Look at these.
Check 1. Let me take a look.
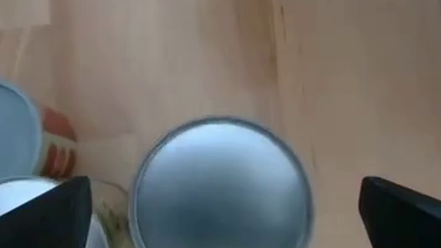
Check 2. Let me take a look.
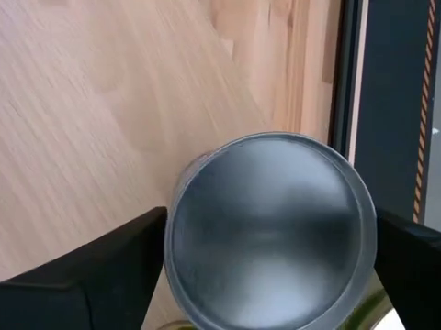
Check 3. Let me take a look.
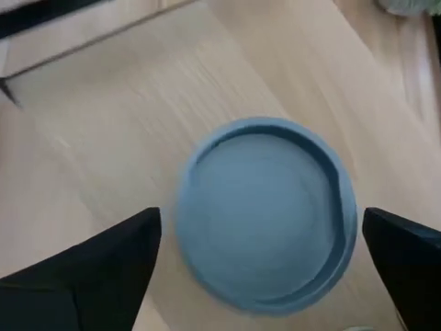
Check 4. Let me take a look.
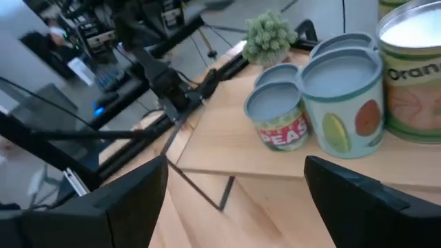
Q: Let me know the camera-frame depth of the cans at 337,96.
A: 6.7 inches.
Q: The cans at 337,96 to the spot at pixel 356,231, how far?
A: 4.8 inches.
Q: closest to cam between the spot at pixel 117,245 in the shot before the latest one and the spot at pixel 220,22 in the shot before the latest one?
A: The spot at pixel 117,245 in the shot before the latest one.
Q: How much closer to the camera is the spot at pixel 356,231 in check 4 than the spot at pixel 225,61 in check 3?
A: 3.9 inches.
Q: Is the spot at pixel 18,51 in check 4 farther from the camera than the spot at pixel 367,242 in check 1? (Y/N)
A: Y.
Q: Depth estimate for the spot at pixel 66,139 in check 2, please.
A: 6.8 inches.
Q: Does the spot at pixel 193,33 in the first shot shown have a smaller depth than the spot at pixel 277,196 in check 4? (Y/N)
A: Y.
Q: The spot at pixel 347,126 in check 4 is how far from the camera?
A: 7.5 inches.
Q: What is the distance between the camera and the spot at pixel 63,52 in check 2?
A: 6.8 inches.
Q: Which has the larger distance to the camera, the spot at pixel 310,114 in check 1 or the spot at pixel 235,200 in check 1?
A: The spot at pixel 310,114 in check 1.
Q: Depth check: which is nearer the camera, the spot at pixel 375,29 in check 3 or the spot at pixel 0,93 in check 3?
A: The spot at pixel 0,93 in check 3.
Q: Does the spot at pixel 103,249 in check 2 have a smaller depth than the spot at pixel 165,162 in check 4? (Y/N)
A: Y.
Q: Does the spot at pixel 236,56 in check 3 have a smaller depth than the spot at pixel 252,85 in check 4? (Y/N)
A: Y.
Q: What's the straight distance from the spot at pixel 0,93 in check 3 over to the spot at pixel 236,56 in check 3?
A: 9.7 inches.
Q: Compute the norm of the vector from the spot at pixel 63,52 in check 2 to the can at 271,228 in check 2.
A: 6.0 inches.
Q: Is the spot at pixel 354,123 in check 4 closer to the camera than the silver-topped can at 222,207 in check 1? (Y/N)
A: N.
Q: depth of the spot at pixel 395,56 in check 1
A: 10.3 inches.
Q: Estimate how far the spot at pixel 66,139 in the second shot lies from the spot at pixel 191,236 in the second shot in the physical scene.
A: 4.3 inches.
